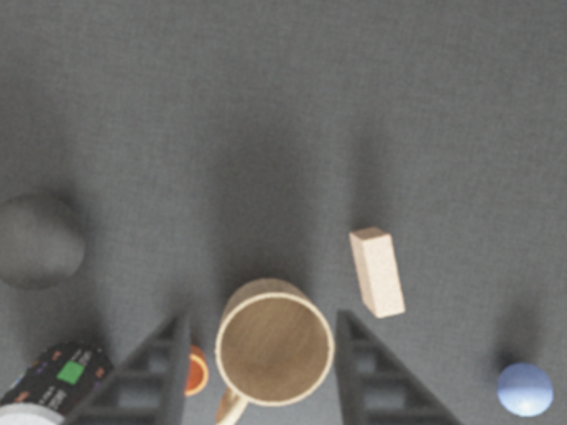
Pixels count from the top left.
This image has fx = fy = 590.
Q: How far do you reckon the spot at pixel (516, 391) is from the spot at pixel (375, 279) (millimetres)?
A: about 146 mm
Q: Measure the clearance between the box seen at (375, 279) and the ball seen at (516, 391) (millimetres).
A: about 108 mm
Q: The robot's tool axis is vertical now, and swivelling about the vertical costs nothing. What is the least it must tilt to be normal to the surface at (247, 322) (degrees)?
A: about 0°
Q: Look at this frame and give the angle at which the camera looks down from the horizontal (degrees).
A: about 82°
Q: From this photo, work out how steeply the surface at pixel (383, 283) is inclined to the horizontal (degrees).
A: about 0°
